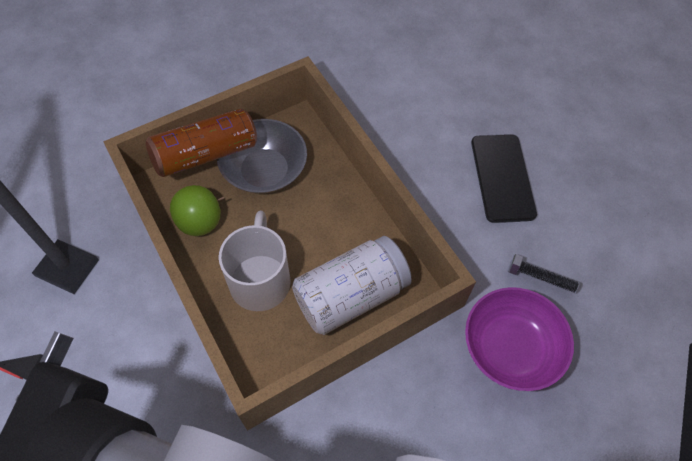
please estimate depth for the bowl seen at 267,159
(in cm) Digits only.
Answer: 87.2
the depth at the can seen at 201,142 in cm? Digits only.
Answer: 78.2
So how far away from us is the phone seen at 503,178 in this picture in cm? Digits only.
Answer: 86.1
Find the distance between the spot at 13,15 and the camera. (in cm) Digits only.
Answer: 101.1
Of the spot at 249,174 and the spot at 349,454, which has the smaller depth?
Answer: spot at 349,454
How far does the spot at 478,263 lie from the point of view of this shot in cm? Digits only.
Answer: 80.7
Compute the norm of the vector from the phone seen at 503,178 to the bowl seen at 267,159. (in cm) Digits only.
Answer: 32.9
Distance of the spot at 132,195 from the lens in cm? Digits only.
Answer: 76.1
